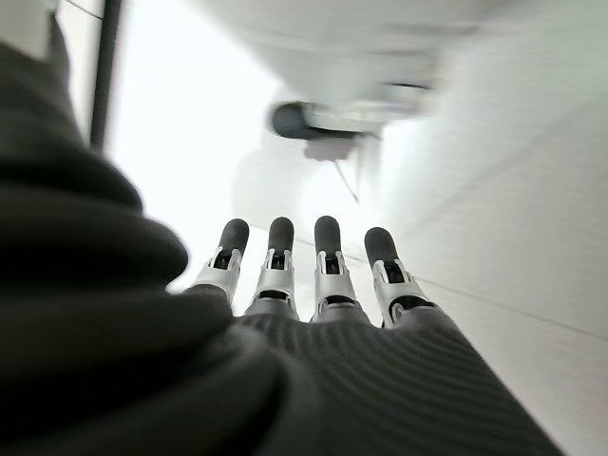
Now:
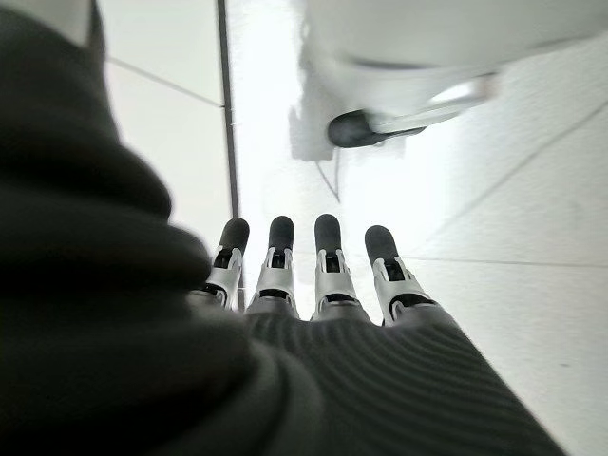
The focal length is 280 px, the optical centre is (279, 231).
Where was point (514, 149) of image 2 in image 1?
[382, 151]
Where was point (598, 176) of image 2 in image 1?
[444, 195]
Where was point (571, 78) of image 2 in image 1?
[449, 97]
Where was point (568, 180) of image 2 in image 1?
[419, 192]
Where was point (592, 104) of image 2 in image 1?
[460, 127]
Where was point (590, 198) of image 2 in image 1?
[432, 213]
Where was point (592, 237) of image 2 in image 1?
[425, 249]
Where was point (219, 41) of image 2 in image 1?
out of view
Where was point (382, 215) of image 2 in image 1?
[259, 181]
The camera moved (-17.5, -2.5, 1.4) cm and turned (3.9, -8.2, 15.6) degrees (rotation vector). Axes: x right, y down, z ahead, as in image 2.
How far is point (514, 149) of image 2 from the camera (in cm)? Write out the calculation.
Match in image 1: (382, 151)
Lens distortion: small
Corrected for the turn = (382, 151) rotated by (-3.9, 8.2, -15.6) degrees = (403, 136)
Shift in x = 403 - 514 = -111 px
Pixels from centre = 403 - 279 = 124 px
Depth = (focal length * move right - pixels from centre * move ahead) / shift = (280 * (-17.5) - 124 * 1.4) / (-111) = (-4900 - 173.6) / (-111) = -5073.6 / (-111) = 45.7 cm
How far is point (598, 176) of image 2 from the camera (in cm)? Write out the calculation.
Match in image 1: (444, 195)
Lens distortion: too large to triangulate
Depth by eye ~ 42.0 cm
